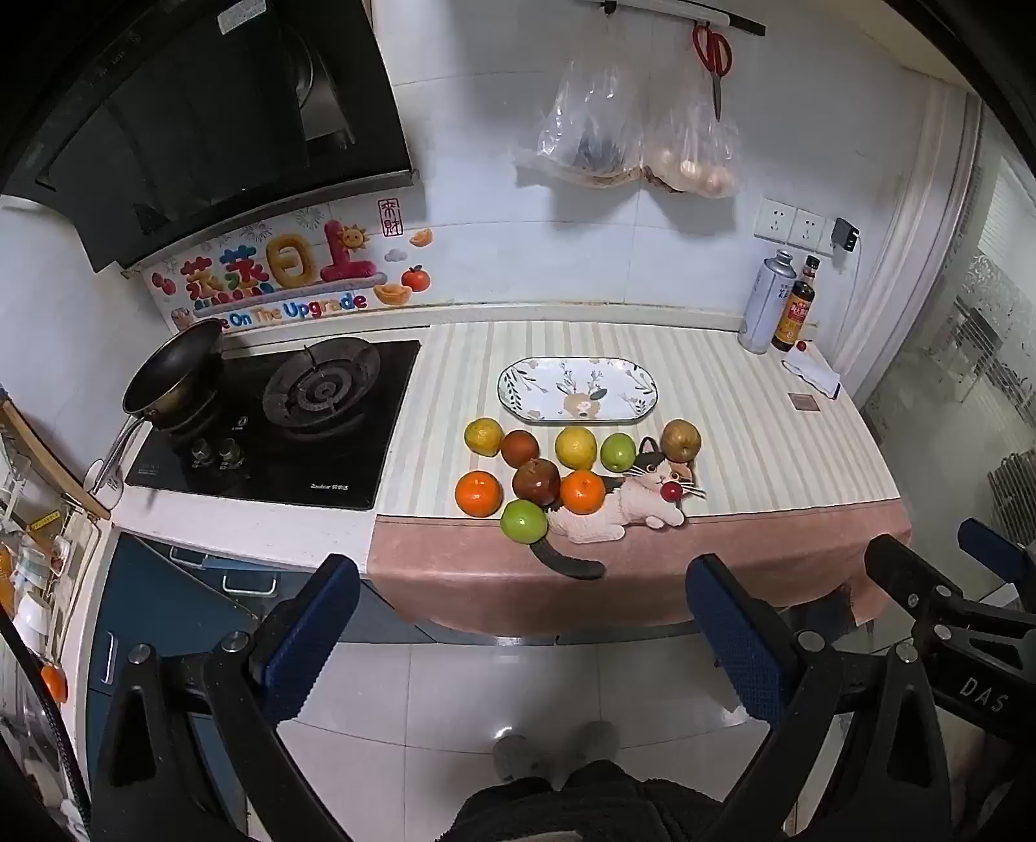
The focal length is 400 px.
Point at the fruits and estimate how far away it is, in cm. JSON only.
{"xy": [537, 476], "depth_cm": 53.3}
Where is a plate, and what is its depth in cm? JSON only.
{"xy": [578, 391], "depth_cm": 70.4}
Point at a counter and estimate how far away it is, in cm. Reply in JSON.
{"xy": [765, 427], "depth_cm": 65.2}
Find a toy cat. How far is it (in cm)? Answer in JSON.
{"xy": [639, 498], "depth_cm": 57.0}
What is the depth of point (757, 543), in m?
0.51
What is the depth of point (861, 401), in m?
0.78
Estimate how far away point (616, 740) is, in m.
0.90
